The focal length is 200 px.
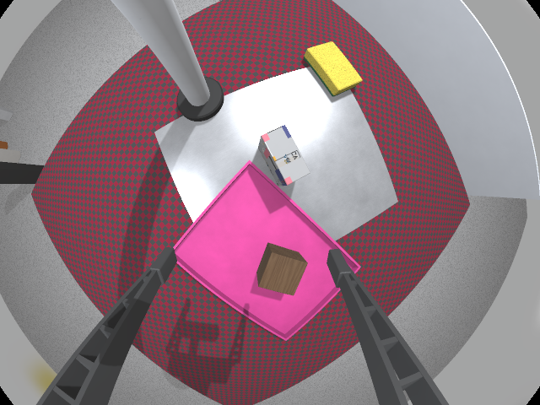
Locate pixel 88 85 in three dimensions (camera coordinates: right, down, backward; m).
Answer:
(-1.526, -0.980, -1.010)

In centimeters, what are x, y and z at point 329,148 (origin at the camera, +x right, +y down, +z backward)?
(11.6, -10.4, -37.5)

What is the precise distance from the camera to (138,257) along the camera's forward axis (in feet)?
1.139

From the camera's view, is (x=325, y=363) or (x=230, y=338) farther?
(x=325, y=363)

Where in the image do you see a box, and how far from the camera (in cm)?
(283, 156), 28.0 cm

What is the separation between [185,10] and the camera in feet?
3.476

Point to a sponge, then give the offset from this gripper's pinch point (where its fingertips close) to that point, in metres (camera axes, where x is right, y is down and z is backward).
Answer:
(332,67), offset (0.137, -0.301, -0.213)

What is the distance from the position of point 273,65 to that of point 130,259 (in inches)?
19.74

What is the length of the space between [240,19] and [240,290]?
60.0cm

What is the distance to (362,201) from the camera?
0.389 meters

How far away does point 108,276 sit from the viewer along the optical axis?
0.340 metres

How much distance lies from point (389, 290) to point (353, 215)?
0.778ft

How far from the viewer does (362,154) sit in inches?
15.09

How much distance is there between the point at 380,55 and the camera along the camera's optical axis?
0.378m

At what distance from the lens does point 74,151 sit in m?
0.311

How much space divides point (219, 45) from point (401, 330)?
2448 mm

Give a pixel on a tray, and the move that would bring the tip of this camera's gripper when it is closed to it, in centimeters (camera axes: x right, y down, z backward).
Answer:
(241, 246), offset (-4.0, 4.8, -24.7)

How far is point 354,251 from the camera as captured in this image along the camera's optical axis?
396 millimetres

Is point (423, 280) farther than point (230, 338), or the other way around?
point (423, 280)

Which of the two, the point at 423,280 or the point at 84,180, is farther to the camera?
the point at 423,280

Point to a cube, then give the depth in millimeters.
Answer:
[280,269], 310 millimeters
